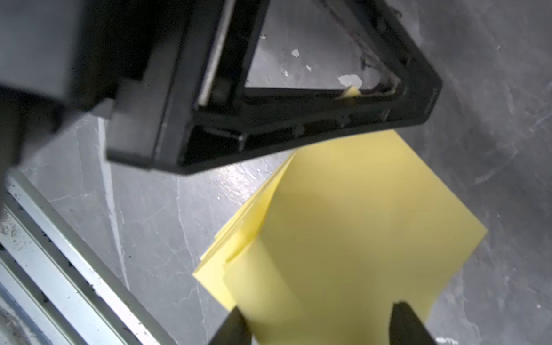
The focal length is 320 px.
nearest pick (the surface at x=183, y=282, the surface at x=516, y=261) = surface at x=516, y=261
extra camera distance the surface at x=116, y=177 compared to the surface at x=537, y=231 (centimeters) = 6.5
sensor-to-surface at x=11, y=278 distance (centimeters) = 25.3
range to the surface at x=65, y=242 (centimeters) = 23.9
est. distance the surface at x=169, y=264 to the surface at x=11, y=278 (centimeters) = 12.2
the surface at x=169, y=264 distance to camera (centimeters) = 22.1
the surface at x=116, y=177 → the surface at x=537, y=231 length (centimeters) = 25.5
